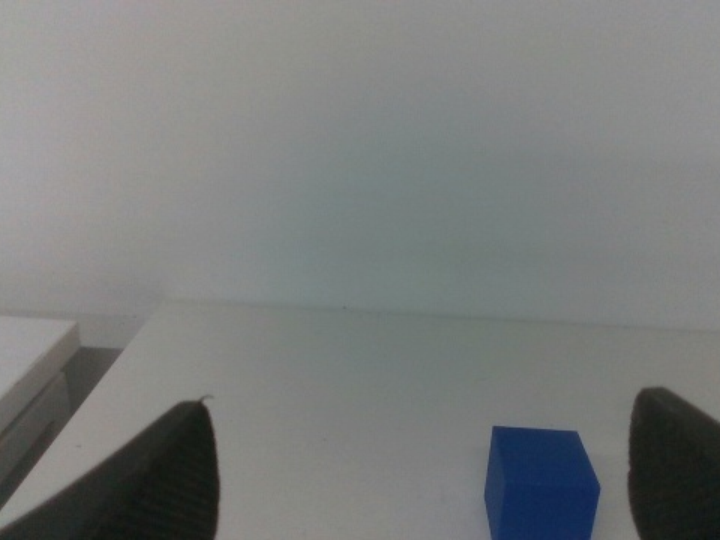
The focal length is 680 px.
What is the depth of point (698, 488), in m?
0.09
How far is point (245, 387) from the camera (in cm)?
51.6
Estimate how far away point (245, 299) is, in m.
0.65
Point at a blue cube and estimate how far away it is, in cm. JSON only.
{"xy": [542, 489], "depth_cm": 34.9}
